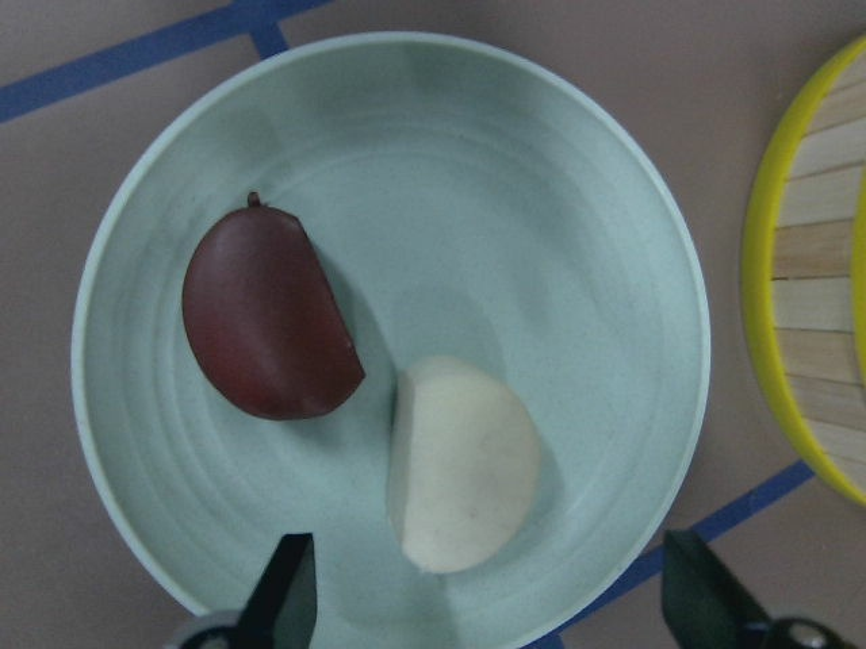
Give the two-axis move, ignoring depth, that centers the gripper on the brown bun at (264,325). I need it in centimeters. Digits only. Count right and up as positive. -5.8, 5.7
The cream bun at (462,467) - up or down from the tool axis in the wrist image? up
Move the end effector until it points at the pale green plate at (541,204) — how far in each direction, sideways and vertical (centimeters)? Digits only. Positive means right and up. 2.4, 9.4
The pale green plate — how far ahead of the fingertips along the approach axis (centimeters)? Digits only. 6.8
